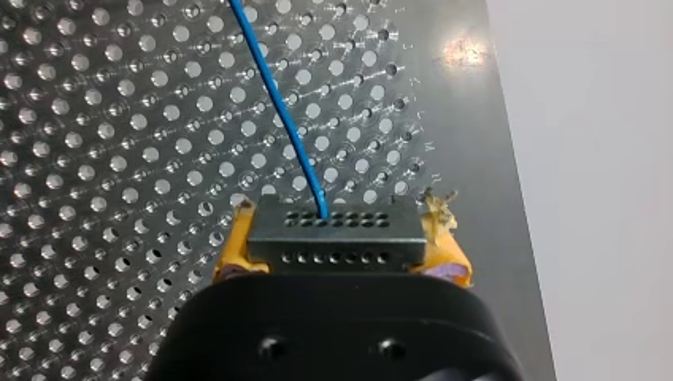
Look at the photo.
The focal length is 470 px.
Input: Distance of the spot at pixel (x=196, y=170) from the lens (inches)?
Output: around 11.4 in
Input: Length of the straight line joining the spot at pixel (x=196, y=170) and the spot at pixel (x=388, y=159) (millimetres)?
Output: around 117 mm
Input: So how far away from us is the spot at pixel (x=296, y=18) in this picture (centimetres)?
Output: around 27.3 cm
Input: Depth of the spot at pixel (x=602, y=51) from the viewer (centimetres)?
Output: around 29.1 cm
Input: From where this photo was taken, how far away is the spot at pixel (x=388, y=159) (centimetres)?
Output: around 29.3 cm
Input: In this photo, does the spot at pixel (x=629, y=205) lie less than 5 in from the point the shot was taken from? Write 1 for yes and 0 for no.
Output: 0
